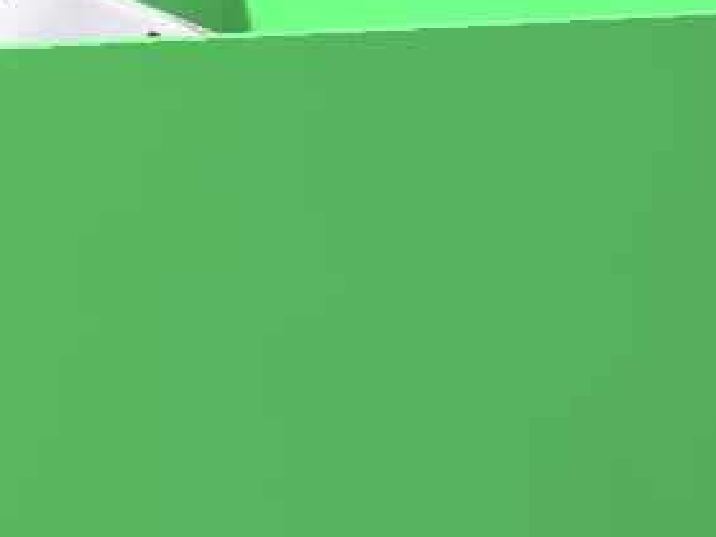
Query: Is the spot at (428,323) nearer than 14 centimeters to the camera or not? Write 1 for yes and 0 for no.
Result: 0
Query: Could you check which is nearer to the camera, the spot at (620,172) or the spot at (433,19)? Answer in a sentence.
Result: Between the spot at (620,172) and the spot at (433,19), the one more in the foreground is the spot at (620,172).
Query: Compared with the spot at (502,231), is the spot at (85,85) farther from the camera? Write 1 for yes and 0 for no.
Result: 0
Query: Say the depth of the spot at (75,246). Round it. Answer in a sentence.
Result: From where the picture was taken, the spot at (75,246) is about 25 centimeters away.
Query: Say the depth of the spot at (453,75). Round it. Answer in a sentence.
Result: The spot at (453,75) sits 28 centimeters from the camera.
